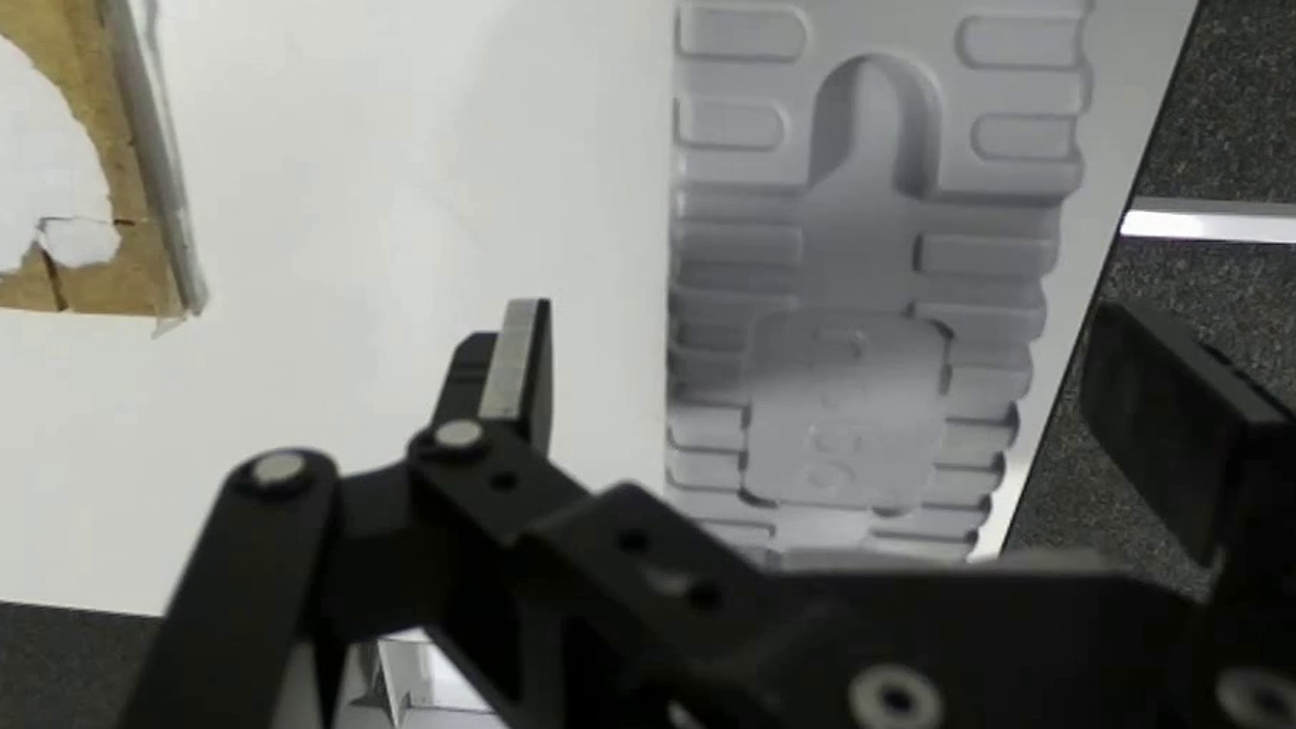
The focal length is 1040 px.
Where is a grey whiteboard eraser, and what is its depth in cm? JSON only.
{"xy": [871, 257], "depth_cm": 14.2}
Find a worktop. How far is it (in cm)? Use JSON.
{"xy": [340, 103], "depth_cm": 19.8}
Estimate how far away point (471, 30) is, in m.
0.187
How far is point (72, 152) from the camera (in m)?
0.206
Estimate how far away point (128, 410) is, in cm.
25.2
